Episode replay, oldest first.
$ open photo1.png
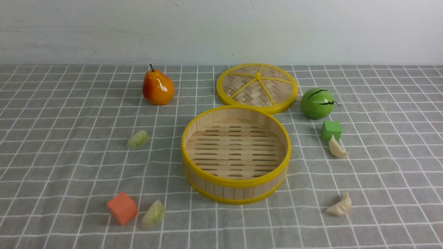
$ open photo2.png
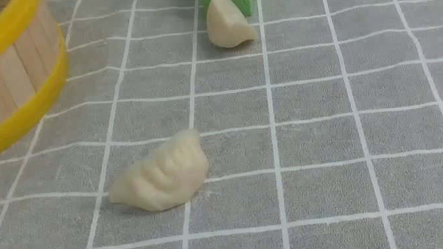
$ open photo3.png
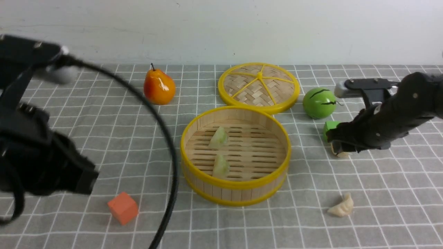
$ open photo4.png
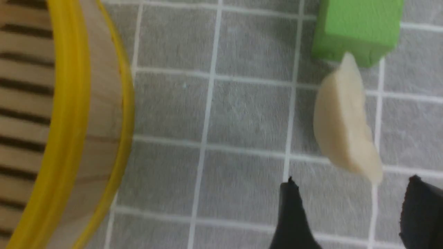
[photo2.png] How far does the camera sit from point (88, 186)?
33.2 cm
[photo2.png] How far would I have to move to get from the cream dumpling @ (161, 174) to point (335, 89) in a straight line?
12.6 cm
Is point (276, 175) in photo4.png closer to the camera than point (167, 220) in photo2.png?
yes
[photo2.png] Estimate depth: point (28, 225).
31.4 cm
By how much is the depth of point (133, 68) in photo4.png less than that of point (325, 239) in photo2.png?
8.6 cm
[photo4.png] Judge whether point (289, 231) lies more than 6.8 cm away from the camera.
yes
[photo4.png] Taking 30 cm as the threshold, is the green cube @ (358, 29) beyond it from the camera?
no
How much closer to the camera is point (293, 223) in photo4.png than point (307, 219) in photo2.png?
19.7 cm
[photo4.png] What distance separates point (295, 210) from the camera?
9.5 cm
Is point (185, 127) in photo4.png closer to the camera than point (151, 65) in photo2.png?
yes
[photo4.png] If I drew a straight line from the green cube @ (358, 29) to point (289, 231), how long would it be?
10.8 cm
